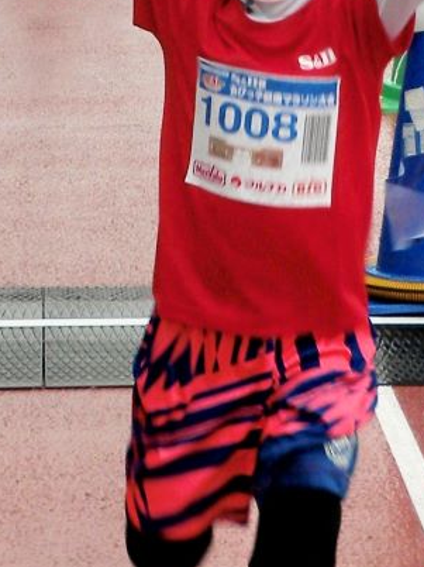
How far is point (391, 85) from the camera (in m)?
9.64
